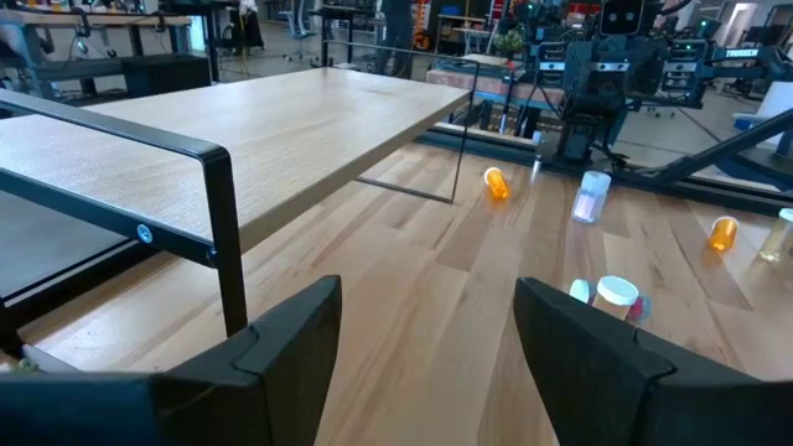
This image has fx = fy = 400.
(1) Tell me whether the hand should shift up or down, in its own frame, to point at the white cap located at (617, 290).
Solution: Down.
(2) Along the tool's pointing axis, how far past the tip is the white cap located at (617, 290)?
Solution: 160 mm.
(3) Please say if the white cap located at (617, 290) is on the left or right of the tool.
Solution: Right.
